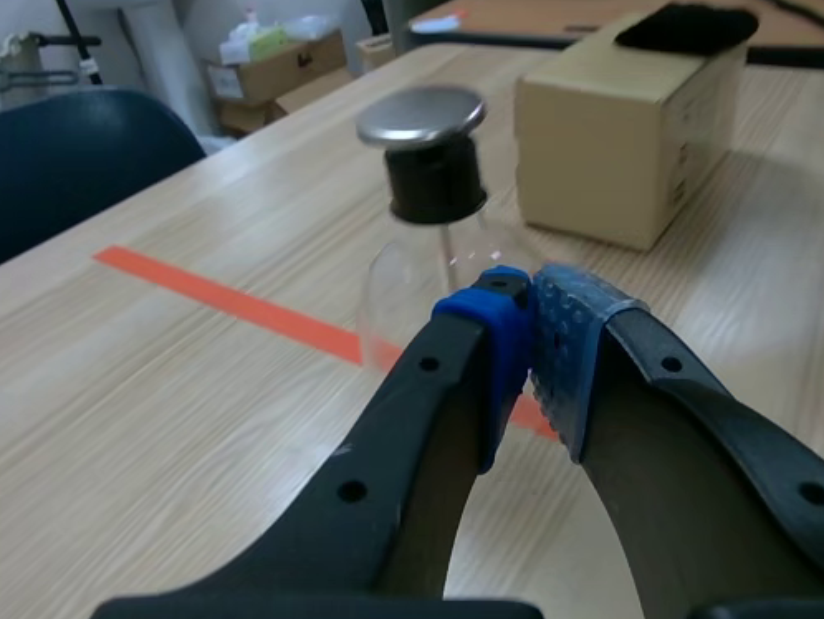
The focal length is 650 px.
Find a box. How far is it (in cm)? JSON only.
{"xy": [624, 128], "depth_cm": 38.3}
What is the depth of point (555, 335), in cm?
10.2
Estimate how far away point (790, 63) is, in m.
0.721
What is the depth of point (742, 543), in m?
0.061
